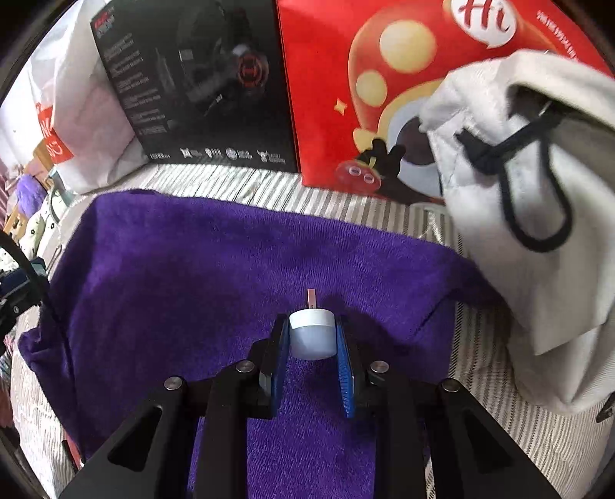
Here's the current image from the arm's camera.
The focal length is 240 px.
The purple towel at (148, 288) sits 150 mm from the camera.
